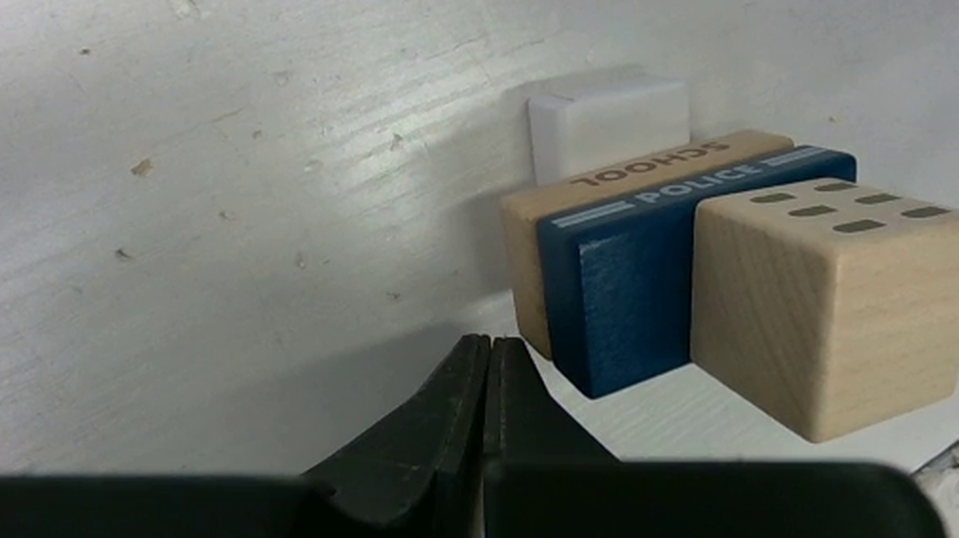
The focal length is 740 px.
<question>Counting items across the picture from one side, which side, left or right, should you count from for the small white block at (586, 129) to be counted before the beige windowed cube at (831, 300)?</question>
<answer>left</answer>
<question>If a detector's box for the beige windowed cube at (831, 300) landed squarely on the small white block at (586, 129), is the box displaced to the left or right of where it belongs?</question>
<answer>left</answer>
